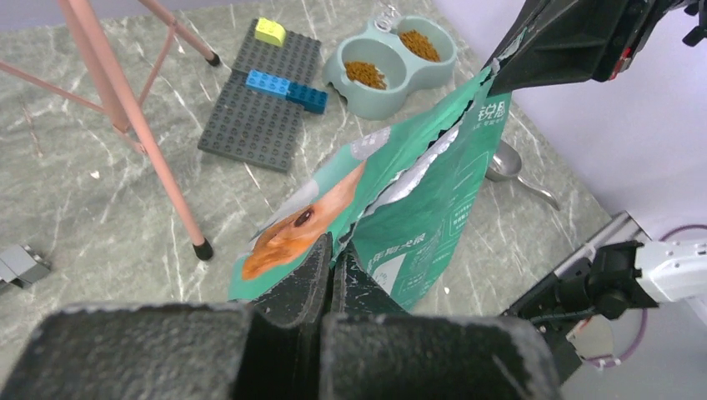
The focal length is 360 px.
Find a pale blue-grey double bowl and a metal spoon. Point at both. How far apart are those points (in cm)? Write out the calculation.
Pale blue-grey double bowl: pixel (393, 101), depth ≈ 62.5 cm
Metal spoon: pixel (504, 166), depth ≈ 66.7 cm
Offset in the image plane ≈ 23.9 cm
Depth offset = 66.7 - 62.5 = 4.2 cm
Total distance = √(offset in the image plane² + depth offset²) = √(23.9² + 4.2²) = 24.3 cm
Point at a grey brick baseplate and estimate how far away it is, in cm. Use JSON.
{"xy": [263, 99], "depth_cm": 56.2}
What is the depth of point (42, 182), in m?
0.435
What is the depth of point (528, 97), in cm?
80.3
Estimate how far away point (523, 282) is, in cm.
58.0
